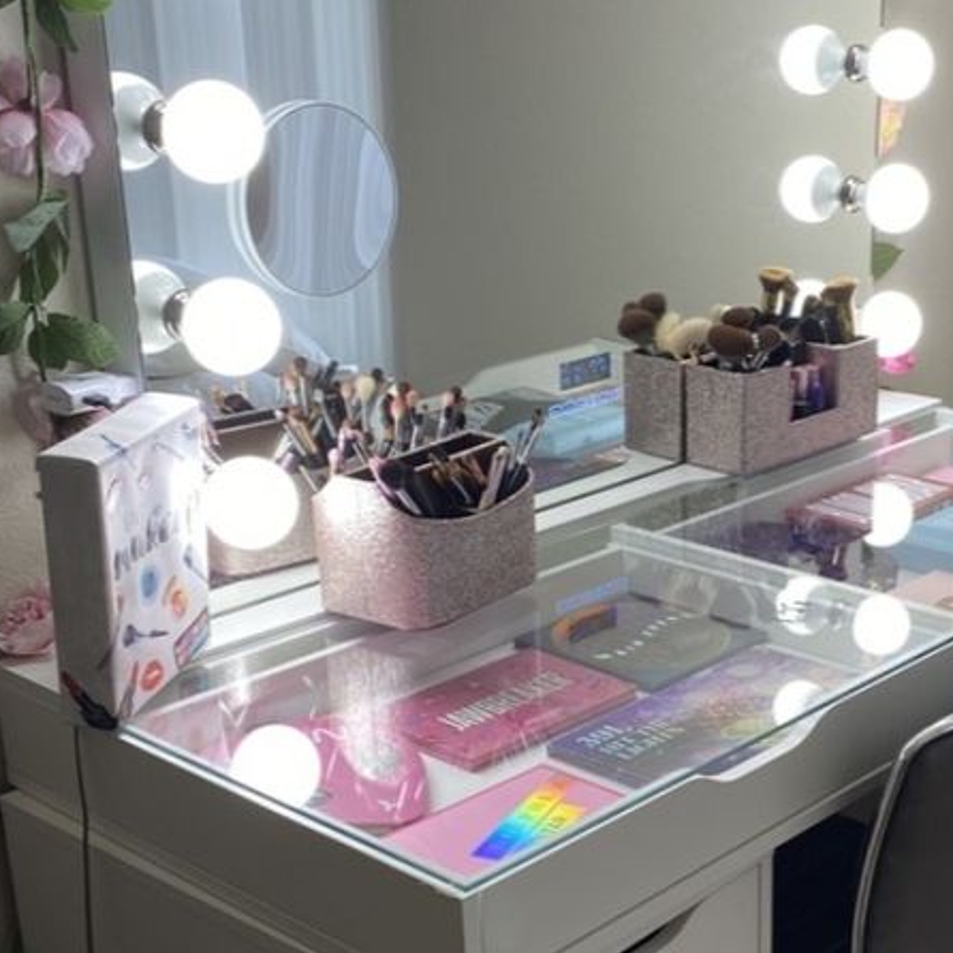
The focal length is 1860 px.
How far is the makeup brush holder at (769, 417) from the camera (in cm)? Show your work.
Edges: (682, 427), (879, 397)
Real size ~ 21.1 cm
Size in the image = sqrt((879 - 682)**2 + (427 - 397)**2) = 199 px
Depth = focal length * real size / size in the image = 1860 * 21.1 / 199 = 197.2 cm
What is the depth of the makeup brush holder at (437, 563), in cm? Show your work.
Edges: (316, 554), (536, 554)
Real size ~ 18.6 cm
Size in the image = 536 - 316 = 220 px
Depth = focal length * real size / size in the image = 1860 * 18.6 / 220 = 157.3 cm
